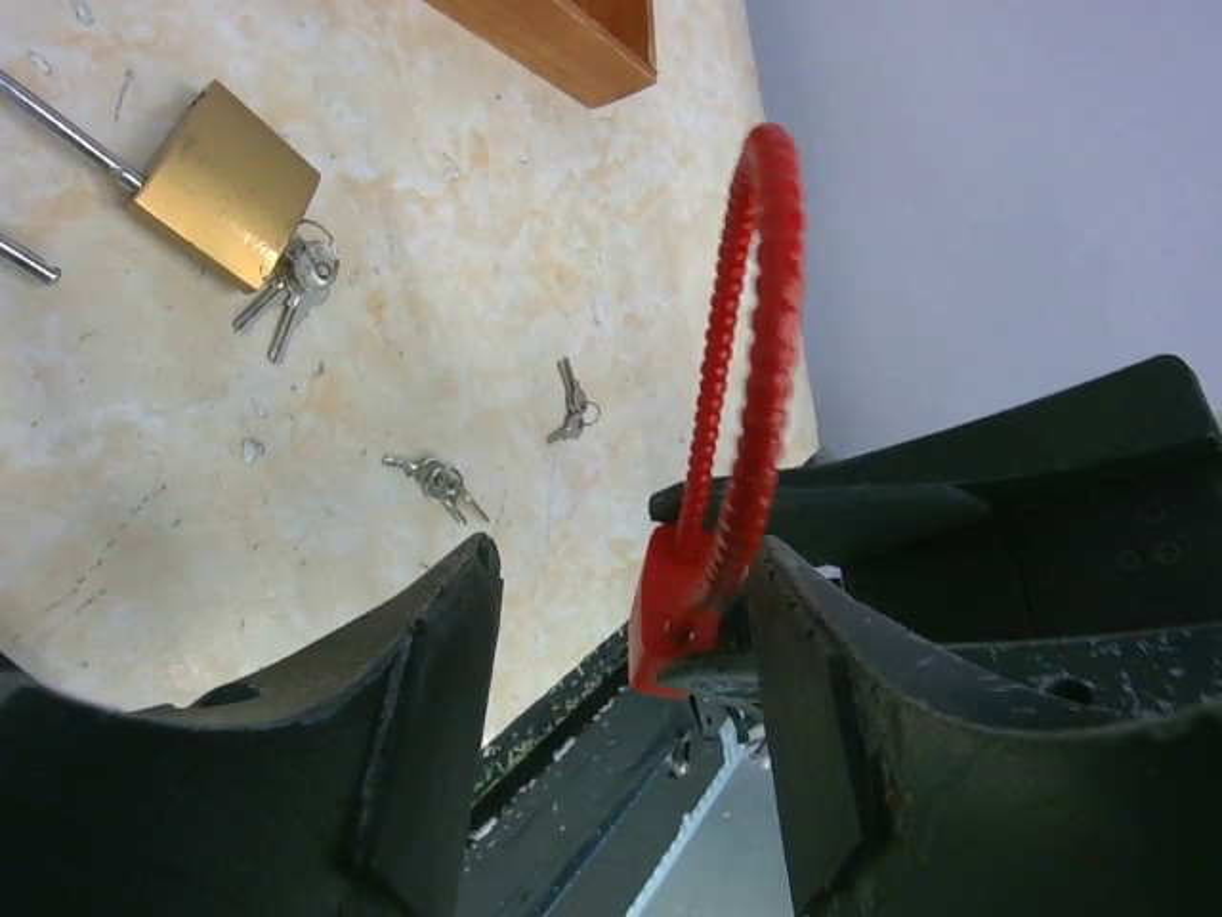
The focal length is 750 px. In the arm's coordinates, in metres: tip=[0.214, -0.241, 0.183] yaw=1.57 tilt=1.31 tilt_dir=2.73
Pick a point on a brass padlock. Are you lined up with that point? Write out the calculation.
Brass padlock: at (226, 190)
Where the gripper would land, going straight down: (204, 583)
Error right in the picture ≈ -0.020 m (measured parallel to the ground, though from here the point appears right of the landing spot)
Error up in the picture ≈ 0.127 m
Picture right, in the arm's axes = (cos(yaw), sin(yaw)) = (cos(1.57), sin(1.57)) = (0.001, 1.000)
Picture up, in the arm's axes = (-sin(yaw), cos(yaw)) = (-1.000, 0.001)
Move = error right × picture right + error up × picture up = -0.020 × (0.001, 1.000) + 0.127 × (-1.000, 0.001) = (-0.127, -0.020) m
New position = tip + move = (0.214, -0.241) + (-0.127, -0.020) = (0.087, -0.261) m
Distance to move = √((-0.127)² + (-0.020)²) = 0.129 m
Lined up (within 0.02 m)? 0.129 ≥ 0.02, so no
